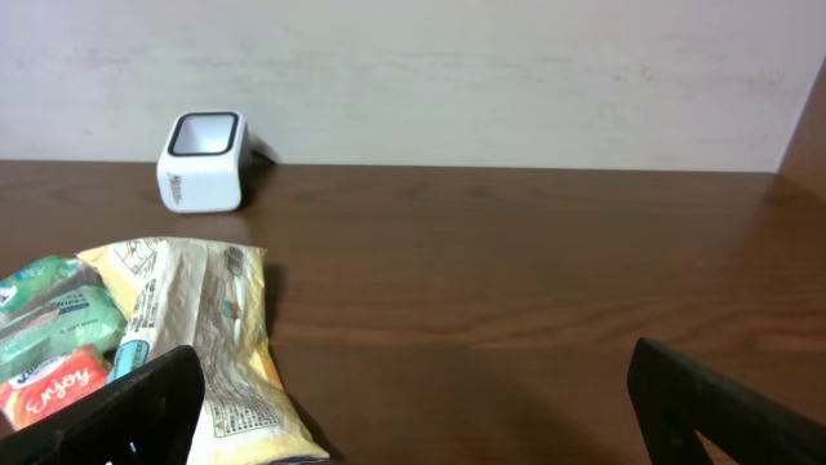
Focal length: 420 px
> Based on this wrist cam shot, is the orange-red packet left of where the TCP is now? (Y/N)
Y
> If we only count the gripper's forward direction, how far is the orange-red packet from the fingertips? Tell me briefly.
Looks like 10.4cm.
